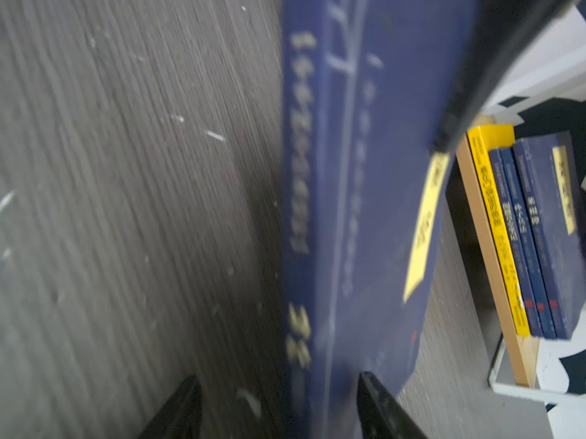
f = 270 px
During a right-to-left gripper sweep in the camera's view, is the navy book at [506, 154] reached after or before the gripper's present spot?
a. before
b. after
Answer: a. before
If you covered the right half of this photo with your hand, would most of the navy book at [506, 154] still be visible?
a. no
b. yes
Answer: a. no
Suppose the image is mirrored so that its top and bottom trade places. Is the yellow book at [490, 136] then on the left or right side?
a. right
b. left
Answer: a. right
